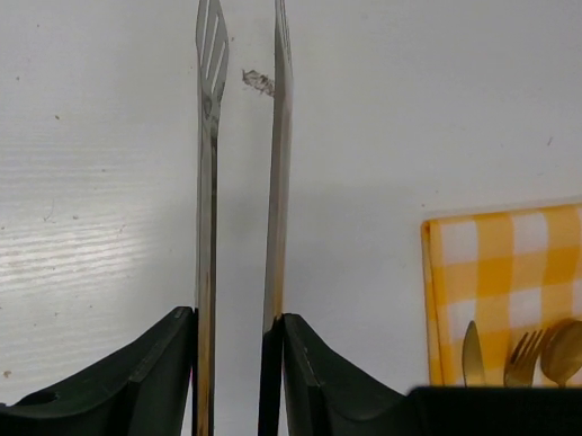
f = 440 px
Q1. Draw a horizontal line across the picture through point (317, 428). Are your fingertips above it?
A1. Yes.

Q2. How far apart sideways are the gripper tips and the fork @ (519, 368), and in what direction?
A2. 0.189 m to the right.

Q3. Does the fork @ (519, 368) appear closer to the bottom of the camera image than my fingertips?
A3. Yes.

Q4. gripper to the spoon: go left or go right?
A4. Right.

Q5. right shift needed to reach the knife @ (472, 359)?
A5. Yes.

